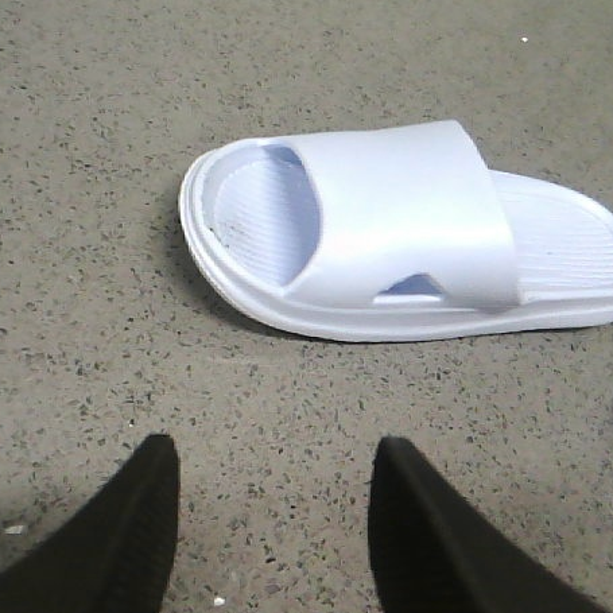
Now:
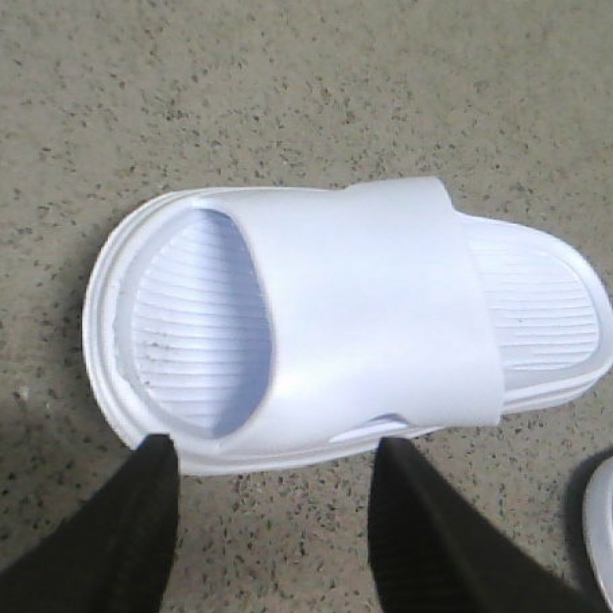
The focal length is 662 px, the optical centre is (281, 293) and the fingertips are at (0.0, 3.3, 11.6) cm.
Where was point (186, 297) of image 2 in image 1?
[255, 205]
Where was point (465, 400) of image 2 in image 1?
[488, 269]
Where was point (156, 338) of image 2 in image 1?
[233, 224]
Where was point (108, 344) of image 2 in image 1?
[197, 210]
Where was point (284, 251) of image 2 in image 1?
[330, 162]
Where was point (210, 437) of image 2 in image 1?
[277, 285]
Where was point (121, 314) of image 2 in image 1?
[206, 195]
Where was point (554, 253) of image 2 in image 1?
[577, 205]
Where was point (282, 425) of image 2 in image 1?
[331, 275]
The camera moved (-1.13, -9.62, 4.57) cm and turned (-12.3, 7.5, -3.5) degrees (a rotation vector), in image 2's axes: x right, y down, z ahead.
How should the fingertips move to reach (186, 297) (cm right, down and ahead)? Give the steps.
Match in image 1: (255, 205)
Lens distortion: small
Without the rotation = (255, 205) rotated by (12.3, -7.5, 3.5) degrees = (174, 47)
Disparity in y = 47 - 297 = -250 px
Pixels from centre = 47 - 293 = -246 px
Depth = (focal length × move down - pixels from centre × move ahead) / disparity = (662 × (-9.62) - (-246) × 4.57) / (-250) = (-6368.44 - (-1124.22)) / (-250) = -5244.22 / (-250) = 21.0 cm
Right of the camera = (x - centre x) × depth / focal length = (186 - 281) × 21.0 / 662 = -3.0 cm
Down from the camera = (y - centre y) × depth / focal length = (297 - 293) × 21.0 / 662 = 0.1 cm
From the fingertips = (right, down, depth) - fingertips = (-3.0, 0.1, 21.0) - (0.0, 3.3, 11.6) = (-3.0, -3.2, 9.4) cm
Between the fingers? no
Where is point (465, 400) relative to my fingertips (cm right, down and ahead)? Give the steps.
Match in image 1: (488, 269)
Lens distortion: small
Without the rotation = (488, 269) rotated by (12.3, -7.5, 3.5) degrees = (406, 137)
Disparity in y = 137 - 400 = -263 px
Pixels from centre = 137 - 293 = -156 px
Depth = (focal length × move down - pixels from centre × move ahead) / disparity = (662 × (-9.62) - (-156) × 4.57) / (-263) = (-6368.44 - (-712.92)) / (-263) = -5655.52 / (-263) = 21.5 cm
Right of the camera = (x - centre x) × depth / focal length = (465 - 281) × 21.5 / 662 = 6.0 cm
Down from the camera = (y - centre y) × depth / focal length = (400 - 293) × 21.5 / 662 = 3.5 cm
From the fingertips = (right, down, depth) - fingertips = (6.0, 3.5, 21.5) - (0.0, 3.3, 11.6) = (6.0, 0.2, 9.9) cm
Between the fingers? no
